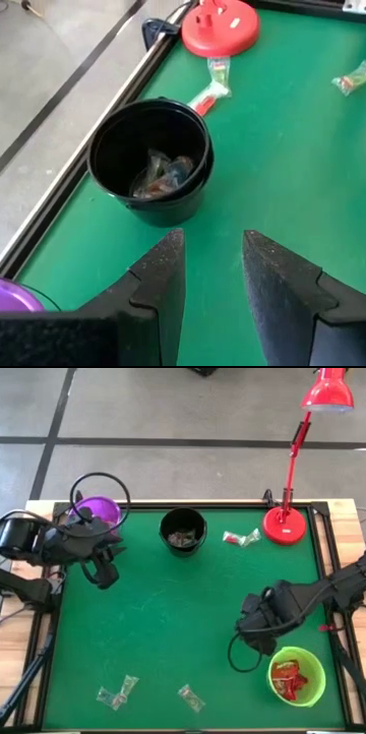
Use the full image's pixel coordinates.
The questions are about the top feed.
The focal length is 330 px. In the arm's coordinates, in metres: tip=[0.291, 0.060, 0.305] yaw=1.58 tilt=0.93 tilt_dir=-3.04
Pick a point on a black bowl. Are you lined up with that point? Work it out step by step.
Black bowl: at (152, 157)
Spot straight below the gripper: (229, 351)
Gap right in the picture ≈ -0.093 m
Gap up in the picture ≈ 0.253 m
Picture right, in the arm's axes = (cos(yaw), sin(yaw)) = (cos(1.58), sin(1.58)) = (-0.009, 1.000)
Picture up, in the arm's axes = (-sin(yaw), cos(yaw)) = (-1.000, -0.009)
Move = gap right · picture right + gap up · picture up = -0.093 · (-0.009, 1.000) + 0.253 · (-1.000, -0.009) = (-0.252, -0.095) m
New position = tip + move = (0.291, 0.060) + (-0.252, -0.095) = (0.039, -0.035) m
Distance to move = √((-0.252)² + (-0.095)²) = 0.269 m
Lined up (within 0.02 m)? 0.269 ≥ 0.02, so no
